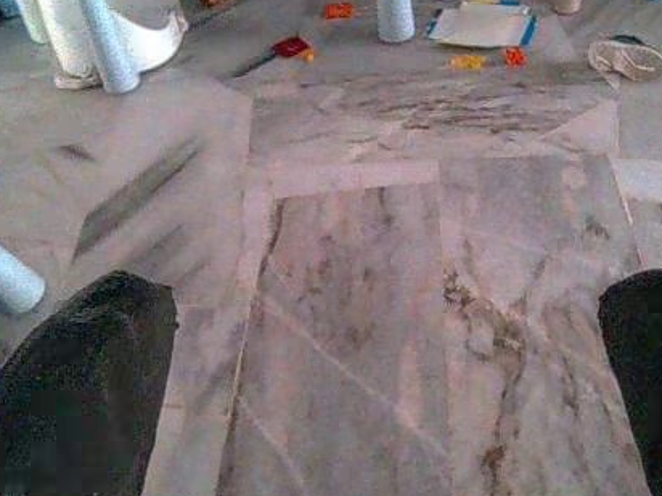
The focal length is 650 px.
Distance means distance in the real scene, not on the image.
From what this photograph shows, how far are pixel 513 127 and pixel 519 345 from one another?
50.9 centimetres

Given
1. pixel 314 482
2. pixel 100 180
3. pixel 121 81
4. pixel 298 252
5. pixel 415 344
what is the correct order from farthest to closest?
pixel 121 81, pixel 100 180, pixel 298 252, pixel 415 344, pixel 314 482

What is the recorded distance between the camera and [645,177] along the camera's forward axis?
1140mm

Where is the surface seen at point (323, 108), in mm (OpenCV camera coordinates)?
(-14, -296, 1394)

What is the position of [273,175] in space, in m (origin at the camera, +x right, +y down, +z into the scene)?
(-0.109, -0.138, 1.262)

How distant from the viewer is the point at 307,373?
954 mm

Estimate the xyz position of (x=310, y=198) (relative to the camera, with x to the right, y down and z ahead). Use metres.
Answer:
(-0.036, -0.090, 1.206)

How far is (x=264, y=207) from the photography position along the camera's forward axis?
47.42 inches

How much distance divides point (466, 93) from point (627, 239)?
486 millimetres

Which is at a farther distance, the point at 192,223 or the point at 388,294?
the point at 192,223

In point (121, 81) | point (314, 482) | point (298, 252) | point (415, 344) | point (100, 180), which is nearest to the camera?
point (314, 482)

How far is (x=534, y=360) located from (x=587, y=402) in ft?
0.296

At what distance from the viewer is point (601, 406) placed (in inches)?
34.06

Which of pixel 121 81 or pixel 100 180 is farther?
pixel 121 81

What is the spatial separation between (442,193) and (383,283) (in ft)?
0.748

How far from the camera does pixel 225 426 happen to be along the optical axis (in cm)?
91.4

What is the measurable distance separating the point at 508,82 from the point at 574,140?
226 mm

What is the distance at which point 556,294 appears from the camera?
0.994 m

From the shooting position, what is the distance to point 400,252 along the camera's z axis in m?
1.087

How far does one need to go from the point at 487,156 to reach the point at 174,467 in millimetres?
773

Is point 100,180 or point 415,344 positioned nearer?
point 415,344

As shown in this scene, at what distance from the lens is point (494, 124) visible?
4.223 feet

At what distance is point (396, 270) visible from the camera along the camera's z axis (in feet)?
3.491
